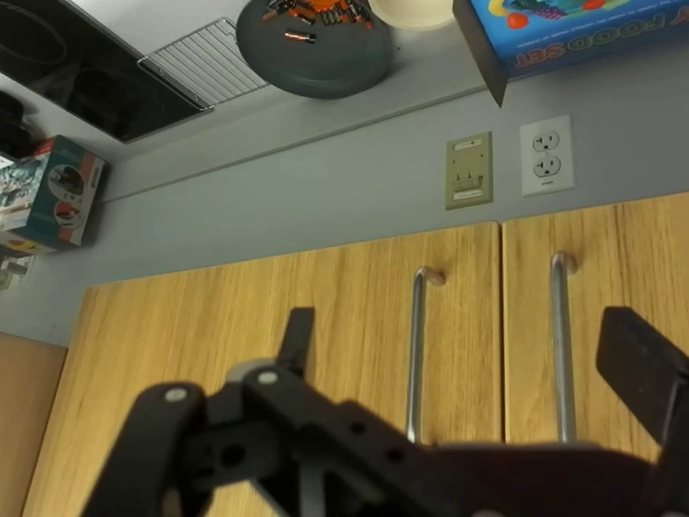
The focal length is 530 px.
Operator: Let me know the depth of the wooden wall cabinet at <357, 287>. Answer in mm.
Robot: 368 mm
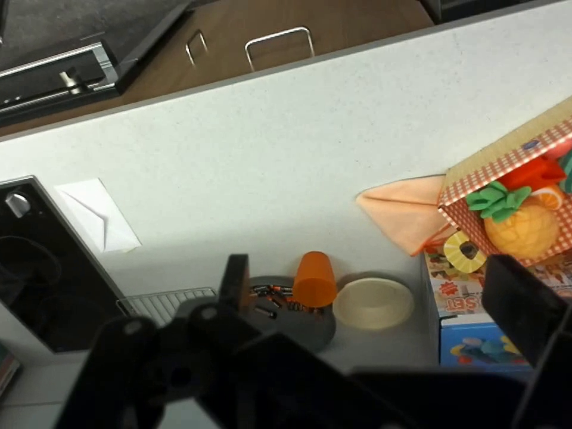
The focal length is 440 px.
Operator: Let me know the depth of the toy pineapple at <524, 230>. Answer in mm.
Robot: 607 mm
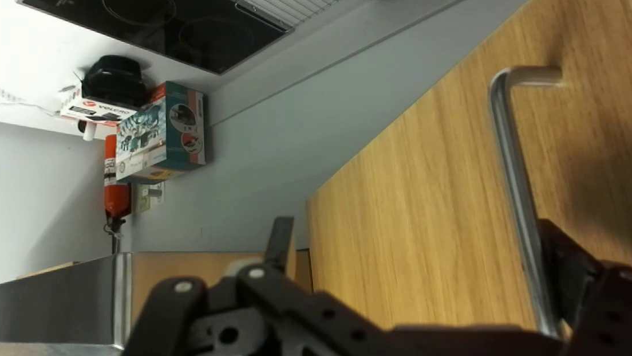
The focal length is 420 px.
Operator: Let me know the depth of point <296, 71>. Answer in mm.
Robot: 1117 mm
